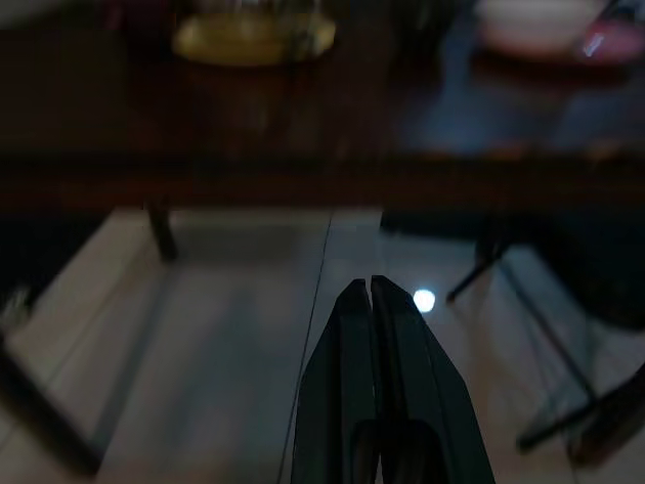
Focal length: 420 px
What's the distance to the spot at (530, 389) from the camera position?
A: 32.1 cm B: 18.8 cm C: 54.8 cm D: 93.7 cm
D: 93.7 cm
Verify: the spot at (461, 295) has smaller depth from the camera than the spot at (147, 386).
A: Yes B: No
B: No
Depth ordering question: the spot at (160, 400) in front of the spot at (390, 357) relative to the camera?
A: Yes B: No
B: No
